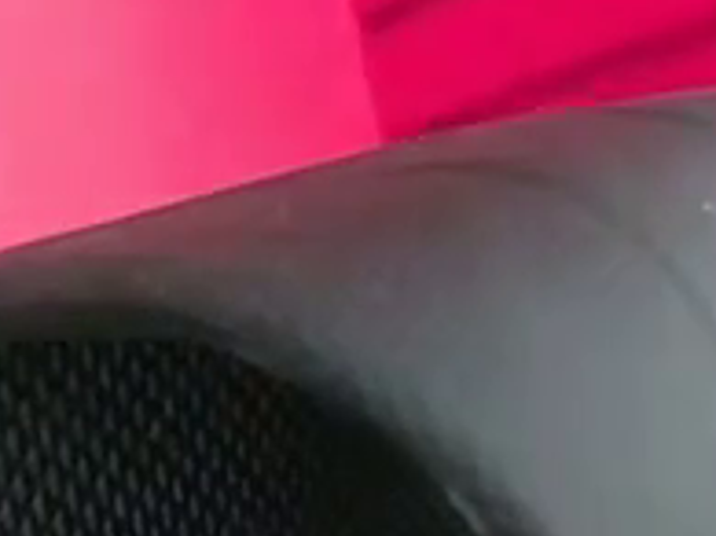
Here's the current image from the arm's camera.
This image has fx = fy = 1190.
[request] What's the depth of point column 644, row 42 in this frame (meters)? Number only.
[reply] 0.22
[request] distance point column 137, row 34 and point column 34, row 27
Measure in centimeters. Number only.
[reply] 2
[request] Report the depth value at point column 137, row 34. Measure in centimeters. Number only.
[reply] 28
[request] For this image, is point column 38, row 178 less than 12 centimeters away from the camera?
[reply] No
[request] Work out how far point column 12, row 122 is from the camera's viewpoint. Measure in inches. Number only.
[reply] 11
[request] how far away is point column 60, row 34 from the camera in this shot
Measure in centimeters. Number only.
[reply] 28
